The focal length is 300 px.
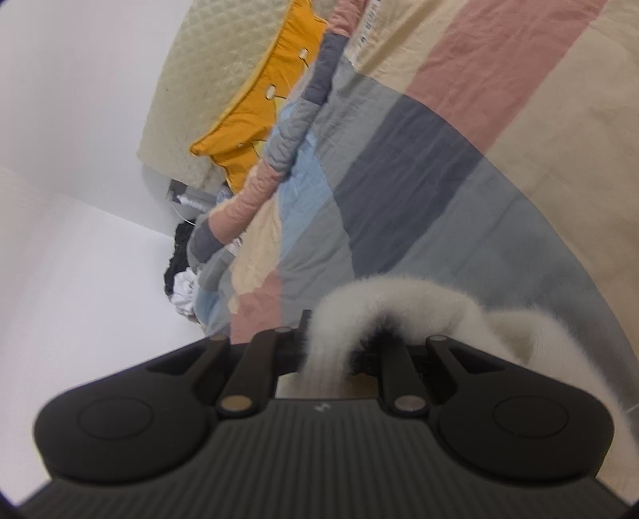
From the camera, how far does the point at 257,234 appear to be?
65.8 centimetres

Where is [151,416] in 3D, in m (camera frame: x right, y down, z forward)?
(-0.036, 0.035, 0.045)

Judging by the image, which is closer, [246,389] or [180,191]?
[246,389]

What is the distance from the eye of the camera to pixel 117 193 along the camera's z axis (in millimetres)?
1300

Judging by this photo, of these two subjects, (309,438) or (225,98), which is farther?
(225,98)

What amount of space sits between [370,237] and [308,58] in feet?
2.007

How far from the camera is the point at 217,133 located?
922mm

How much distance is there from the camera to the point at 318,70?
1.821 ft

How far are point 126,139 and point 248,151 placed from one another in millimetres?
769

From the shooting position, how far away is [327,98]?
21.89 inches

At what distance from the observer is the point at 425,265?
0.695 ft

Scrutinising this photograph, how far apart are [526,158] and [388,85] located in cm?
27.4

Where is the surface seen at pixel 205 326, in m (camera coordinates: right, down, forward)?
(-0.408, 0.274, 0.919)

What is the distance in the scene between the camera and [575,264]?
11.0 centimetres

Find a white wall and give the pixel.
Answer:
(71, 203)

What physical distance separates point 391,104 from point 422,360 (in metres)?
0.348

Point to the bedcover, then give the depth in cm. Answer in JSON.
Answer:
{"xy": [459, 160], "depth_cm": 21.8}

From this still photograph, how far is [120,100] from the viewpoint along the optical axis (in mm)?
958

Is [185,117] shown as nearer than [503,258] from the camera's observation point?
No
